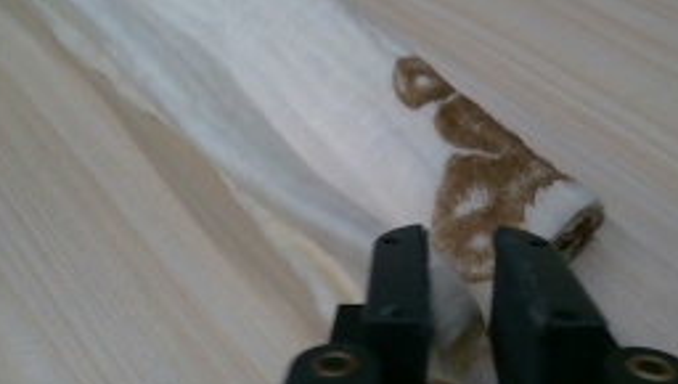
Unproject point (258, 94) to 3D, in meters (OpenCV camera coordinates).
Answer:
(-0.021, -0.026, 0.160)

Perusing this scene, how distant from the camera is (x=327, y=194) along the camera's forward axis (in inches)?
5.29

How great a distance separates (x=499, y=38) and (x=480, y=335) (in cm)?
11.1

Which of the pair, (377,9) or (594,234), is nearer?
(594,234)

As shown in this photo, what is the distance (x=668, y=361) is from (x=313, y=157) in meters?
0.095

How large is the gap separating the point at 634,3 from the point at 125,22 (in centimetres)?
16.2

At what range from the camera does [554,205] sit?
10.9cm

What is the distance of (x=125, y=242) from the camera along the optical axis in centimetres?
16.4

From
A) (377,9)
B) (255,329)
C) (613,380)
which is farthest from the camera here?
(377,9)

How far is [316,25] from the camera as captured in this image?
0.537ft

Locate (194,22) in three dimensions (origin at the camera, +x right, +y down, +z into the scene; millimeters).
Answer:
(-42, -49, 178)

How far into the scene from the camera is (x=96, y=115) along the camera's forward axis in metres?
0.194

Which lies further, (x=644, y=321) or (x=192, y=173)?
(x=192, y=173)

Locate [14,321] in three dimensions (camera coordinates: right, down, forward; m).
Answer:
(-0.084, 0.034, 0.157)

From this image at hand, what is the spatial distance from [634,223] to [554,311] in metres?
0.083

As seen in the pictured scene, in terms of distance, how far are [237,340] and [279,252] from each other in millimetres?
24

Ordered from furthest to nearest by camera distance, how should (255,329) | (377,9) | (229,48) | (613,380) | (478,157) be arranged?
1. (377,9)
2. (229,48)
3. (255,329)
4. (478,157)
5. (613,380)

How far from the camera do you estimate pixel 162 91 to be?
7.05 inches

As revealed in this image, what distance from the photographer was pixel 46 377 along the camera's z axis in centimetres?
14.6

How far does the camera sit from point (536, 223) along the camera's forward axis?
10.8 cm

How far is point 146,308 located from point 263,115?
58 millimetres

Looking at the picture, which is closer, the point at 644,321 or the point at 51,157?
the point at 644,321

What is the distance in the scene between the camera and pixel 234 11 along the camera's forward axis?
17.3 centimetres
